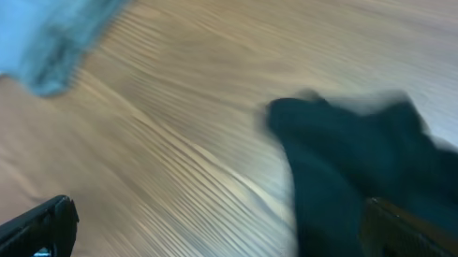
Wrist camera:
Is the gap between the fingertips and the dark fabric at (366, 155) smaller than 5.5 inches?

No.

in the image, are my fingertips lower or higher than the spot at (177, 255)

Higher.

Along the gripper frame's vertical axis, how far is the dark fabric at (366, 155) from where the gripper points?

3.0 inches down.

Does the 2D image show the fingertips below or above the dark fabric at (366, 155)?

Below.

